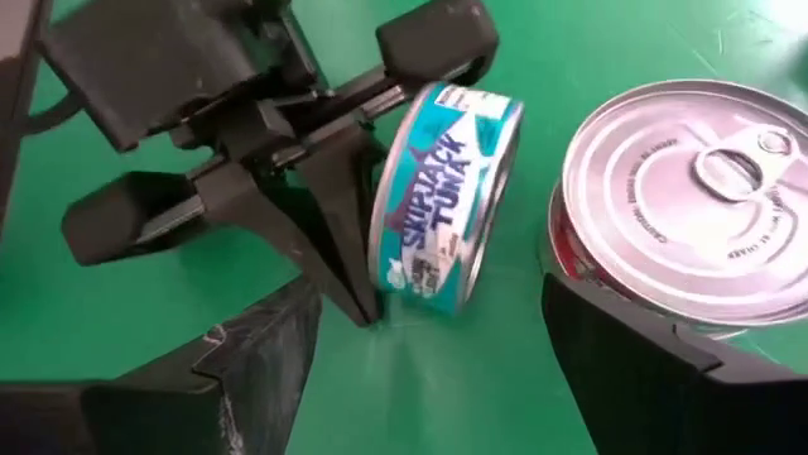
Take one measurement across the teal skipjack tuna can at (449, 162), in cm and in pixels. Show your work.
True size ≈ 7.1 cm
Edges: (407, 294), (473, 88)
Size in pixels = √((473 − 407)² + (294 − 88)²) = 216 px
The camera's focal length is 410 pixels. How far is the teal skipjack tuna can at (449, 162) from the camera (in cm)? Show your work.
Depth = focal length × true size / size in pixels = 410 × 7.1 / 216 = 13.5 cm
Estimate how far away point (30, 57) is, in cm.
30.4
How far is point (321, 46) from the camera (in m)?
0.266
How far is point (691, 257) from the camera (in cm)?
12.2
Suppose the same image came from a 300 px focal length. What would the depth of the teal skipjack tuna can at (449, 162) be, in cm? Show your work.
Depth = focal length × true size / size in pixels = 300 × 7.1 / 216 = 9.9 cm
